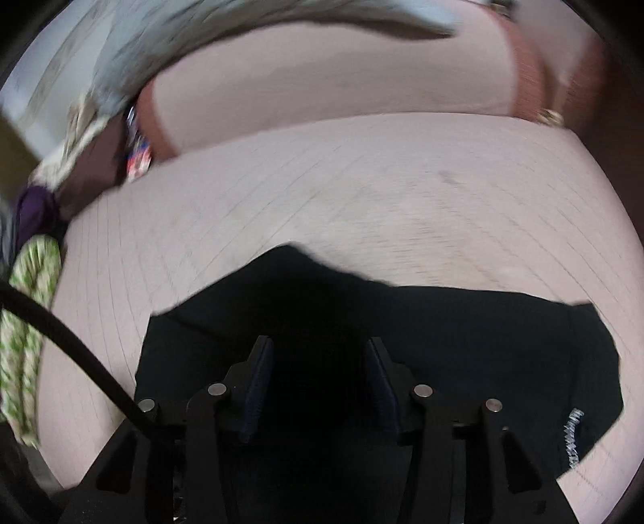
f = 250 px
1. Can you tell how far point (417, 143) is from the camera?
0.30 meters.
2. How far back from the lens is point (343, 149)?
0.32 meters or so.
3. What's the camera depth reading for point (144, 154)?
About 0.40 meters from the camera.
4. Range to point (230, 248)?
Roughly 0.28 meters from the viewpoint.
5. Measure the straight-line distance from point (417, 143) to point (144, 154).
Looks like 0.55 meters.
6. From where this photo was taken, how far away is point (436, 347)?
Looks like 0.15 meters.
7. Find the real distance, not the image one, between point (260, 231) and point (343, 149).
Just about 0.17 meters.
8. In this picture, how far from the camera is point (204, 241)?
It's 0.30 meters away.
